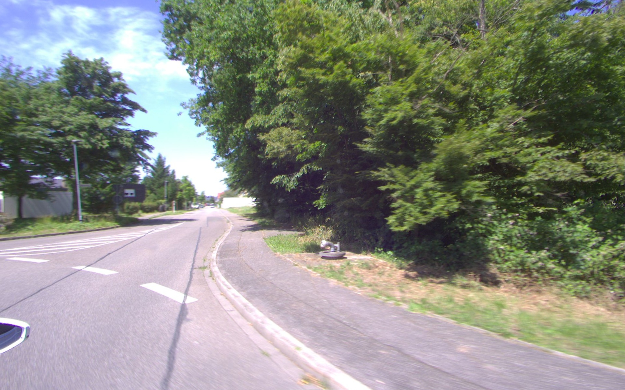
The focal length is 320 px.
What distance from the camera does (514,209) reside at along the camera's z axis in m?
7.35

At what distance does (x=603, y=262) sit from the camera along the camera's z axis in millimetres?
5962

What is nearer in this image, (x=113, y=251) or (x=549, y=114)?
(x=549, y=114)

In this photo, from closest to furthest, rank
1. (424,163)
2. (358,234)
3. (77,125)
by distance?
1. (424,163)
2. (358,234)
3. (77,125)

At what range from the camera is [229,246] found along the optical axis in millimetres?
10382

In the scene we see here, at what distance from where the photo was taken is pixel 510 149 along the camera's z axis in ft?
20.8

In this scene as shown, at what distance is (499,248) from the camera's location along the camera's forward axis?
6.49 meters

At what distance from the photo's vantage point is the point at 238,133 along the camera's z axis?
19329mm

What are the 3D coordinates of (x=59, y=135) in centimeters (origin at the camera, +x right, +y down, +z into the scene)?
(-1765, -441, 2227)

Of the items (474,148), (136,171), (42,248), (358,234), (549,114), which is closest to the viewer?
(474,148)

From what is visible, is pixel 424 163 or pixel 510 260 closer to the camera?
pixel 424 163

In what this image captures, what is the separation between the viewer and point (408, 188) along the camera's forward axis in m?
5.88

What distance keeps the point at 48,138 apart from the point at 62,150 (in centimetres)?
300

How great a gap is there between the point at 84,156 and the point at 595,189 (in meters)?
27.2

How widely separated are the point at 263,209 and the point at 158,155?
50096 mm

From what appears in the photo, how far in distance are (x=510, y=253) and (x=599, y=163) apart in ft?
7.80

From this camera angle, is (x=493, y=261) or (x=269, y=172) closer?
(x=493, y=261)

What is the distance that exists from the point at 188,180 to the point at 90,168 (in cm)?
3935

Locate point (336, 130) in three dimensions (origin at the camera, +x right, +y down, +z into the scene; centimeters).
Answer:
(65, -193, 904)

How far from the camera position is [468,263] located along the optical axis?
6514 millimetres

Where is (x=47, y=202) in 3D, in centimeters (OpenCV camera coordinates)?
(-2576, 12, 3106)

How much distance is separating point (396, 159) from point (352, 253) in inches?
123

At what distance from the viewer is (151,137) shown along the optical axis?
2490 cm
